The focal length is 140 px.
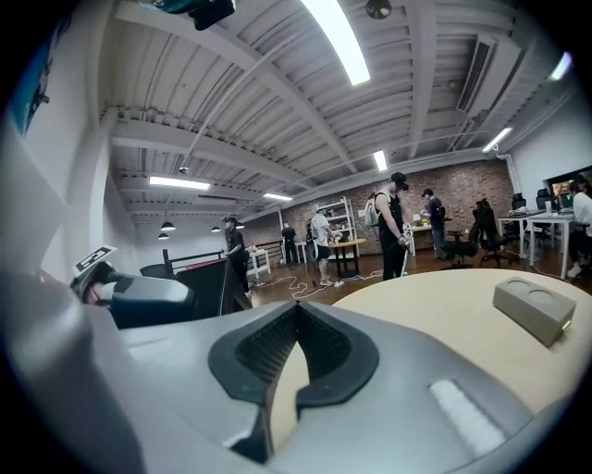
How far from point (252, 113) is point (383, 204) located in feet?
7.318

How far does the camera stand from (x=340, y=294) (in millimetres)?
2108

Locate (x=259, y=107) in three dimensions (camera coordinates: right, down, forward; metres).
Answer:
(-0.590, -1.830, 1.580)

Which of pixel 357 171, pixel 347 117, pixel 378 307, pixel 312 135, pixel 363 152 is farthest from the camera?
pixel 357 171

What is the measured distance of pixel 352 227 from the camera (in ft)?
14.451

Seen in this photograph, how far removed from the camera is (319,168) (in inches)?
155.51

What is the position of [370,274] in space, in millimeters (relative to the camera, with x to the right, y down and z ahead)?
(1479, 857, 2690)

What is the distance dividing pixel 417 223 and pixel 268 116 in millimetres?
4287

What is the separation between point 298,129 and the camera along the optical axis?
220.9cm

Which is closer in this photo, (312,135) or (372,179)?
(312,135)

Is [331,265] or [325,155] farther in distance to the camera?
[331,265]

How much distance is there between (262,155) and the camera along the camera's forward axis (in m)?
2.876

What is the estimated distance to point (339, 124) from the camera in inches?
85.46

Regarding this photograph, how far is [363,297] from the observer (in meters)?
0.541

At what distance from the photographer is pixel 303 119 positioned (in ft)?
6.516

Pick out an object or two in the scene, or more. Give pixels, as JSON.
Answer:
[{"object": "grey box", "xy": [531, 311]}]

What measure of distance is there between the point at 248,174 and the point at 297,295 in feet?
11.100

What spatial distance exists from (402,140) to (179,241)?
7358mm
